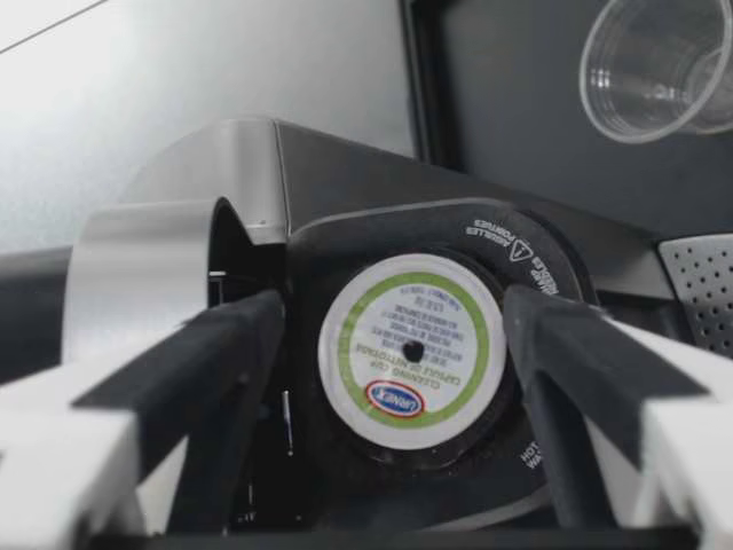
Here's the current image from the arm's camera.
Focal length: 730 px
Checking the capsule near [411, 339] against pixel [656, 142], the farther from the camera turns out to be pixel [656, 142].
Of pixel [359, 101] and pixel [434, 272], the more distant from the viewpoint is pixel [359, 101].
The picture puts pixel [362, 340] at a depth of 19 centimetres.
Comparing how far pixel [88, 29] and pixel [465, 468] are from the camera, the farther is pixel [88, 29].
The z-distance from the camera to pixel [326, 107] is 61 centimetres.
